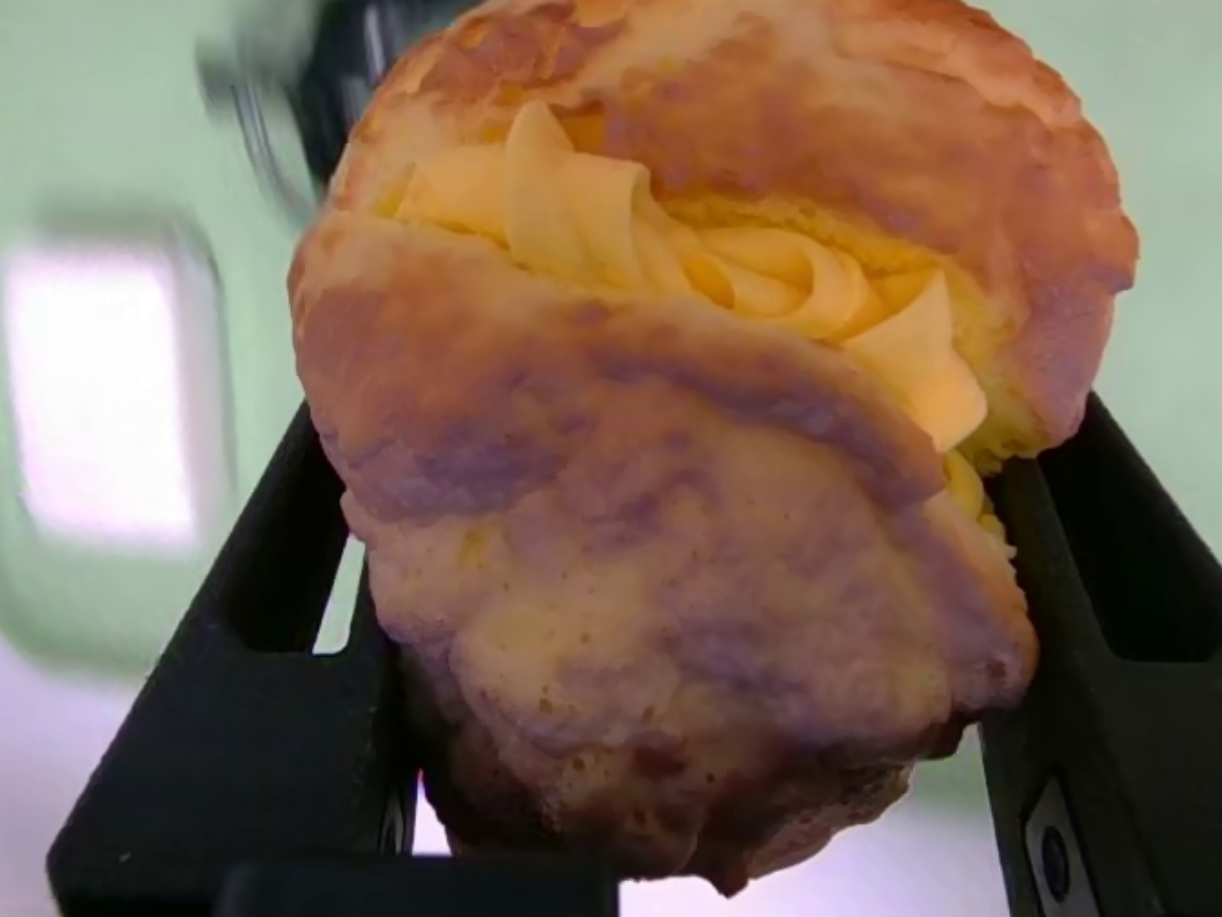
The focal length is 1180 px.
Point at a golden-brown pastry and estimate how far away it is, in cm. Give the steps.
Location: (716, 256)
Endpoints: (293, 311), (979, 484)
Apparent size = sqrt((979 - 293)^2 + (484 - 311)^2) = 707 px
Actual size ≈ 5.6 cm
Distance = focal length * actual size / apparent size = 1180 * 5.6 / 707 = 9.3 cm
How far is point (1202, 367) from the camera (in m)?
0.266
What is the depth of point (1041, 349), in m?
0.094
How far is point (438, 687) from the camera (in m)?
0.089
